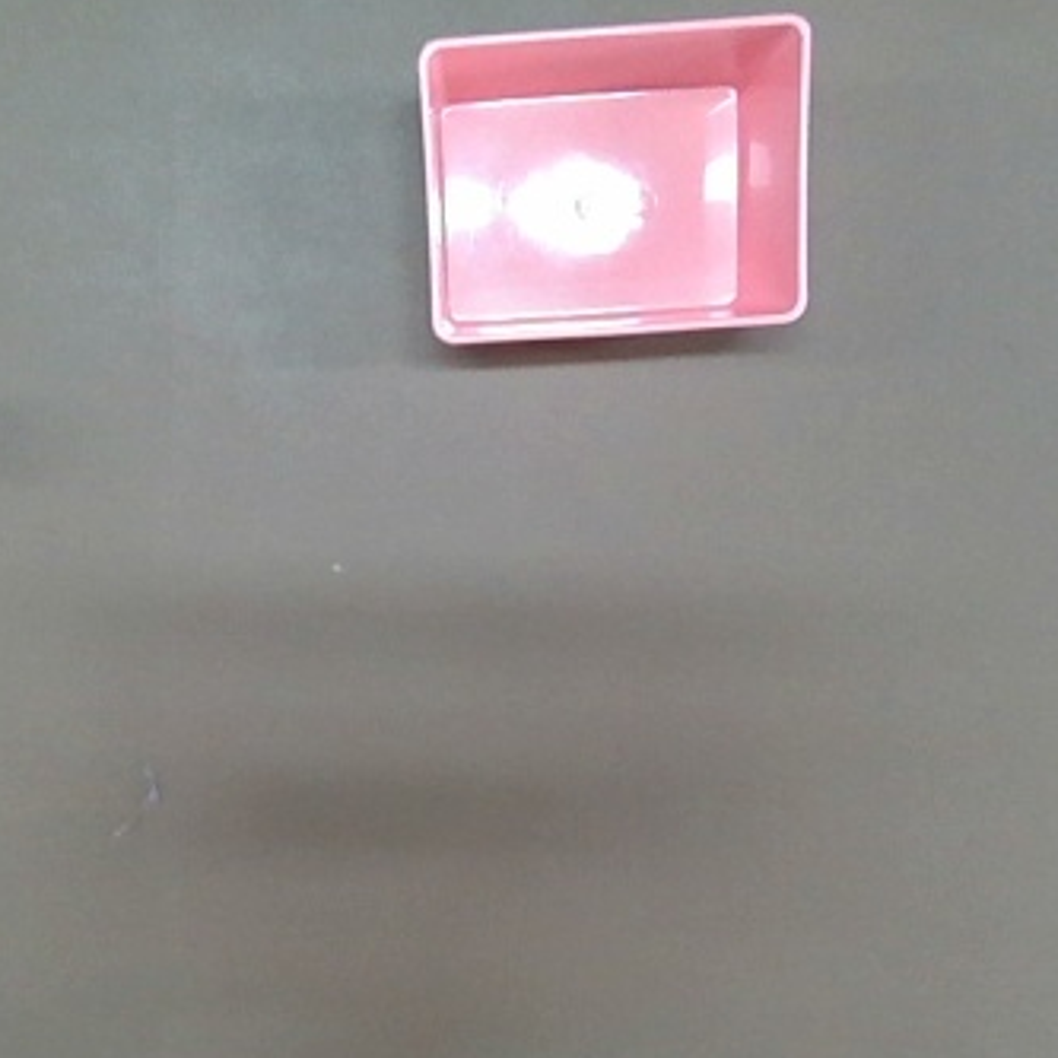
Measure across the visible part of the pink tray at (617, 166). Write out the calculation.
Actual span ≈ 12.2 cm
Opposite edges: (611, 29), (631, 331)
Apparent span = √((631 − 611)² + (331 − 29)²) = 303 px
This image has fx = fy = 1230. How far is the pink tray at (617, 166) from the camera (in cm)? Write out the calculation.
Depth = focal length × actual span / apparent span = 1230 × 12.2 / 303 = 49.5 cm
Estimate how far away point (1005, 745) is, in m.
0.586
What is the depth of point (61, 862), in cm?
60.8
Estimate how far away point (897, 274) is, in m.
0.536
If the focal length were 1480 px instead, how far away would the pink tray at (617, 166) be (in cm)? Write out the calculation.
Depth = focal length × actual span / apparent span = 1480 × 12.2 / 303 = 59.6 cm
